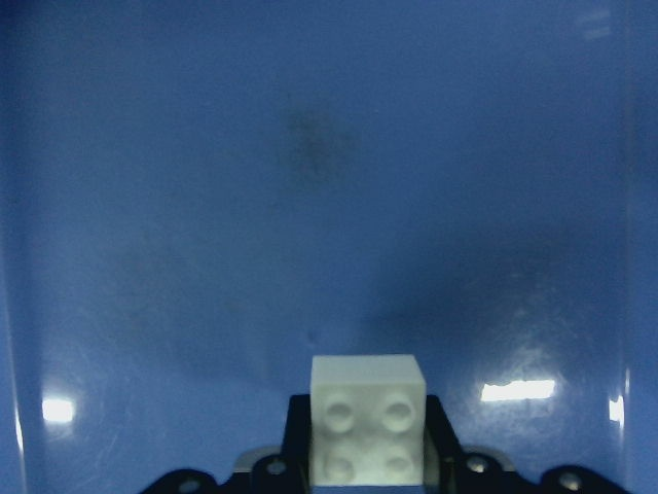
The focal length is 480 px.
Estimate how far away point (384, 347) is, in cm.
16.3
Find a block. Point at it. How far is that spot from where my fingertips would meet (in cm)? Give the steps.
Where the fingertips would meet: at (368, 420), depth ≈ 16.0 cm
Block: at (366, 396), depth ≈ 13.7 cm
Forward = object depth - fingertip depth = 13.7 - 16.0 = -2.3 cm
Right of the fingertips ≈ -0.2 cm
Down from the fingertips ≈ -1.5 cm
Distance = √(forward² + right² + down²) = √((-2.3)² + (-0.2)² + (-1.5)²) = 2.8 cm
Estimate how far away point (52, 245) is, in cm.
16.3
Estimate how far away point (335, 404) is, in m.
0.138
